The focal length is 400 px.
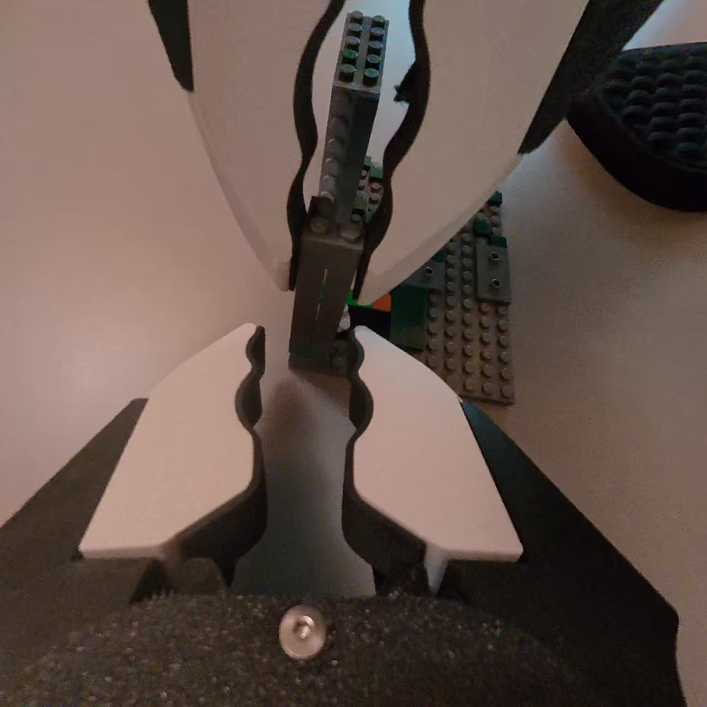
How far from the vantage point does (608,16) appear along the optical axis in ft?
0.233

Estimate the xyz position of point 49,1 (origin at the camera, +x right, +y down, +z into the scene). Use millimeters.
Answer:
(-195, -223, 234)

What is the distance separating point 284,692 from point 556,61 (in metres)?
0.104

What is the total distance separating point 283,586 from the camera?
0.433 ft

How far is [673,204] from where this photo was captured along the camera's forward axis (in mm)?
253

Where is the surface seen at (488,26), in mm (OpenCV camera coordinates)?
(22, -55, 71)

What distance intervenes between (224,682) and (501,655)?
33mm

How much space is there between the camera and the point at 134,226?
179 millimetres

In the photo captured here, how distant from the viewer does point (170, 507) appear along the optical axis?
0.064 meters

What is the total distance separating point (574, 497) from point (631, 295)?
0.115m

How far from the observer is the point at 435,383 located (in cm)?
10.3

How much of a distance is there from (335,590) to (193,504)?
0.301 ft

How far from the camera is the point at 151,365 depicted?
15.4 centimetres

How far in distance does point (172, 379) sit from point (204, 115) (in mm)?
60

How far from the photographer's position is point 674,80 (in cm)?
27.8

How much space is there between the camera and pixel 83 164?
0.188 metres

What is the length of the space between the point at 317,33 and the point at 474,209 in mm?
49

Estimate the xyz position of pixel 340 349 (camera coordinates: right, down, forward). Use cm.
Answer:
(-0.7, -0.1, 16.8)
